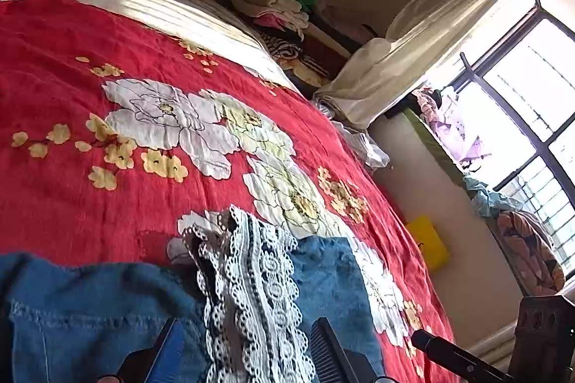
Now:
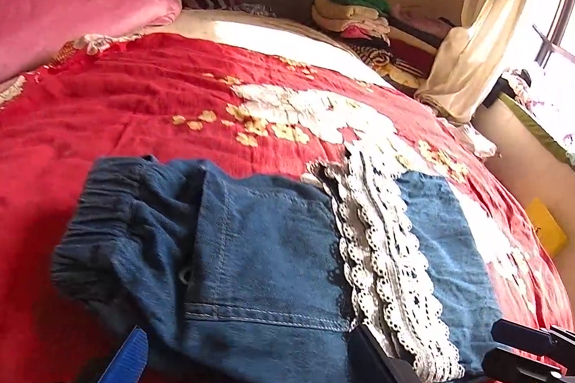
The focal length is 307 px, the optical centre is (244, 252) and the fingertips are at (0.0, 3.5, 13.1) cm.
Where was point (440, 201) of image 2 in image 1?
[337, 273]
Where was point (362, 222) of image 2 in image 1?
[239, 335]
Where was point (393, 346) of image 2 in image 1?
out of view
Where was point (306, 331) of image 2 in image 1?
out of view
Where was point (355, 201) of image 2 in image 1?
[234, 301]
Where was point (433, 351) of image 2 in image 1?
out of view
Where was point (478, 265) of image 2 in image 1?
[372, 352]
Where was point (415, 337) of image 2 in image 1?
out of view
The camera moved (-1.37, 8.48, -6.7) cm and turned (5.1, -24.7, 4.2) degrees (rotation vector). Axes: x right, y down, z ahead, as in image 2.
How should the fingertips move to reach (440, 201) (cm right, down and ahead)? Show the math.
Match in image 1: (337, 273)
Lens distortion: too large to triangulate
Depth ≈ 27.2 cm
Right of the camera ≈ 20.6 cm
Down from the camera ≈ -5.4 cm
From the fingertips = (right, down, depth) − fingertips = (20.6, -5.4, 27.2) − (0.0, 3.5, 13.1) = (20.6, -8.9, 14.1) cm
Would the fingertips close on that exact spot? no
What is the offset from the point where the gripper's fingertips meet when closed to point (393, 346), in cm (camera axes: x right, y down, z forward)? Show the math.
Match in image 1: out of view, so can't triangulate
Depth ≈ 16.2 cm
Right of the camera ≈ 8.9 cm
Down from the camera ≈ 5.6 cm
From the fingertips = (right, down, depth) − fingertips = (8.9, 5.6, 16.2) − (0.0, 3.5, 13.1) = (8.9, 2.1, 3.1) cm
Would the fingertips close on that exact spot? no
